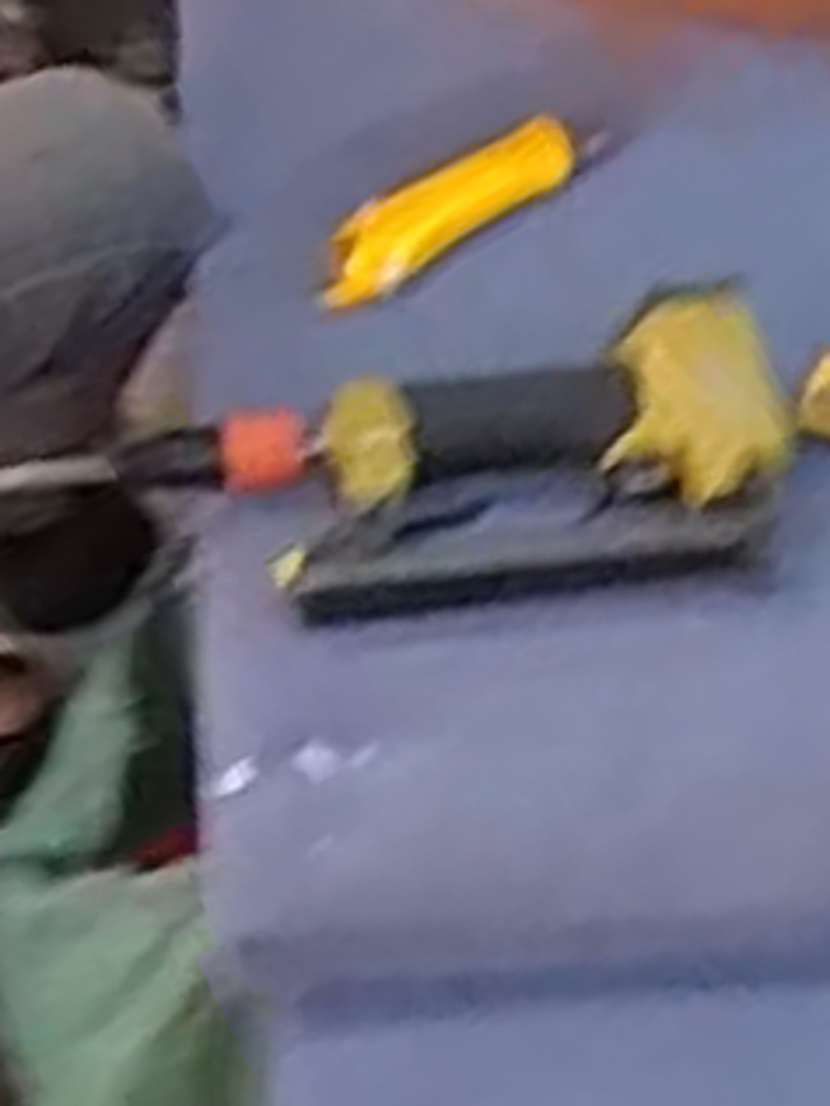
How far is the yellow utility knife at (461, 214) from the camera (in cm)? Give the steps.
Edge pixels: (321, 286), (571, 129)
True span across the view: about 12.5 cm
Apparent span = sqrt((571 - 321)^2 + (286 - 129)^2) = 295 px
Focal length: about 2440 px
Distance = focal length * true span / apparent span = 2440 * 12.5 / 295 = 103.4 cm
